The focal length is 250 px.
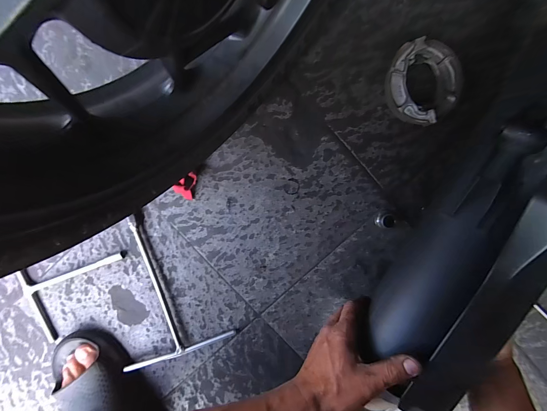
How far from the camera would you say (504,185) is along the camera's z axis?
9.74 inches

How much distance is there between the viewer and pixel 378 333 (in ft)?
1.096

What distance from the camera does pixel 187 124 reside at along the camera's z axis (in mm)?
270

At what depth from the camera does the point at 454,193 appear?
288 millimetres

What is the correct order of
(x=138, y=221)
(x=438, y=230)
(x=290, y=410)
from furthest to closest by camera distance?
1. (x=138, y=221)
2. (x=438, y=230)
3. (x=290, y=410)

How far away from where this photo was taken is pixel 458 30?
398mm

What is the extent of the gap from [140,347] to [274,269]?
0.271 metres

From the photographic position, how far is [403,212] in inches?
16.74

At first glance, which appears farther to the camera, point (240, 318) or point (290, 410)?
point (240, 318)

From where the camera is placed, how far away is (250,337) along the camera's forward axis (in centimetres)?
44.5

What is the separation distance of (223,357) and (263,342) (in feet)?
0.250

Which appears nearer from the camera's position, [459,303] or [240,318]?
[459,303]

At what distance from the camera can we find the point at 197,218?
424 millimetres

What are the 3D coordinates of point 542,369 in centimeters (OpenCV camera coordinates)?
(48.2, 29.3, 45.3)

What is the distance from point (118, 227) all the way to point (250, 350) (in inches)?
12.20

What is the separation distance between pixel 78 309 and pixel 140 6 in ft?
1.624

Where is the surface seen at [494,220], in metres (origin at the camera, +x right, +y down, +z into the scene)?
(0.222, 0.015, 0.254)

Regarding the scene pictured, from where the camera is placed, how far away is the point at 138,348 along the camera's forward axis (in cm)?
44.4

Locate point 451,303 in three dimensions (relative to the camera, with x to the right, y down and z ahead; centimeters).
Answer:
(19.0, 10.5, 27.1)

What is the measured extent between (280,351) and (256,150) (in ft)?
1.150

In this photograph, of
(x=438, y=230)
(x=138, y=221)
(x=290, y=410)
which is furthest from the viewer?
(x=138, y=221)

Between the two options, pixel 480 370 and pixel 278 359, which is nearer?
pixel 480 370

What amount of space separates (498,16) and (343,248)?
1.416 ft
